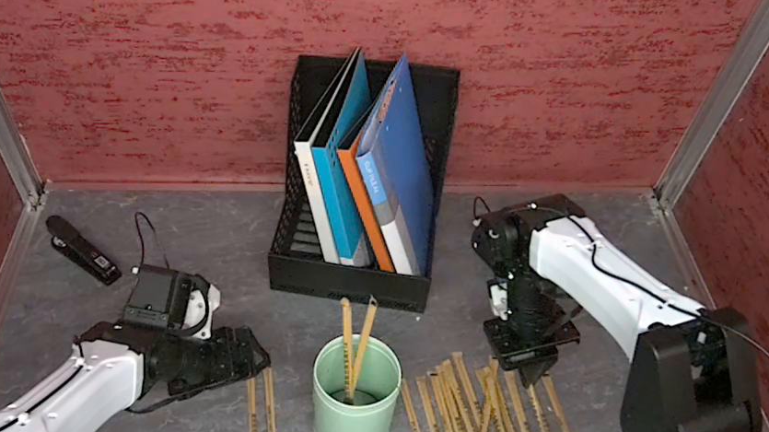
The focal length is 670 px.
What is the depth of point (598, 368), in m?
0.999
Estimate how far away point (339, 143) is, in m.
0.878
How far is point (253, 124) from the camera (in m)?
1.151
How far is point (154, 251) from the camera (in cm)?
113.9
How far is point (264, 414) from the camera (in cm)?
94.6
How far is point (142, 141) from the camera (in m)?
1.184
